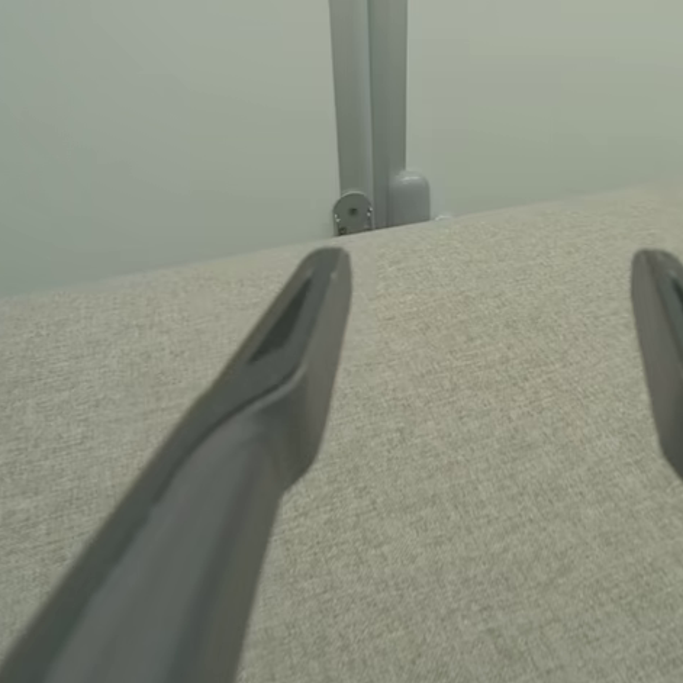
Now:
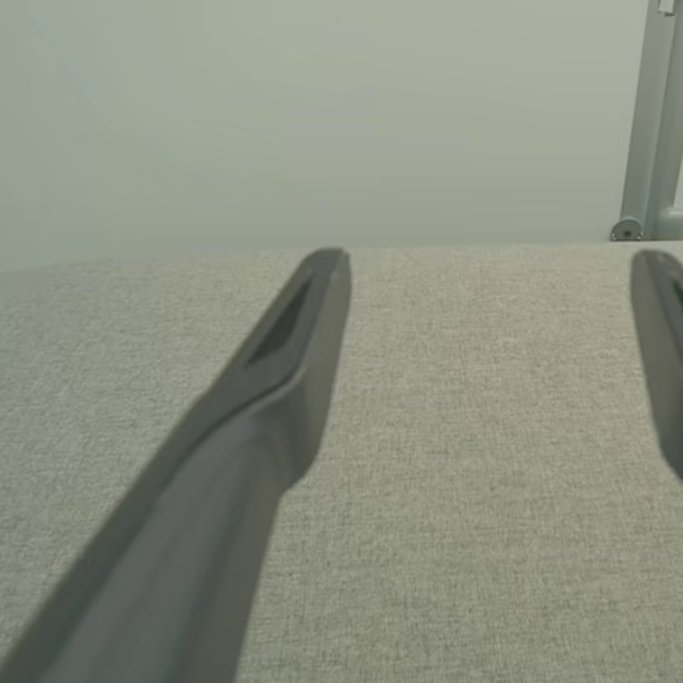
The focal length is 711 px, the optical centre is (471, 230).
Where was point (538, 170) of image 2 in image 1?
[221, 146]
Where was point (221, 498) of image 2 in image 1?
on the gripper
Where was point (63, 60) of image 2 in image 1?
out of view
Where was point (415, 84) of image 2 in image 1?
[5, 45]
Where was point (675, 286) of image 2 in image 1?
on the gripper
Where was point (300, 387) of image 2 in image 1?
on the gripper
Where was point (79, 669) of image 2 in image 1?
on the gripper
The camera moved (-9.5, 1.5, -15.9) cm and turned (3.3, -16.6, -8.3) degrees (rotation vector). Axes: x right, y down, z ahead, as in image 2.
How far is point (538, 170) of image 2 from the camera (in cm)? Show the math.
In image 1: (221, 146)
Lens distortion: small
With the camera's turn undone = (221, 146) rotated by (-3.3, 16.6, 8.3) degrees = (447, 172)
Disparity in x = 447 - 538 = -91 px
Pixels from centre = 447 - 471 = -24 px
Depth = (focal length × move right - pixels from centre × move ahead) / disparity = (711 × (-9.5) - (-24) × (-15.9)) / (-91) = (-6754.5 - 381.6) / (-91) = -7136.1 / (-91) = 78.4 cm
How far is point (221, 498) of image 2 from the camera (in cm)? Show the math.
In image 1: it moves with the camera, so can't triangulate
Depth by eye ≈ 6.8 cm
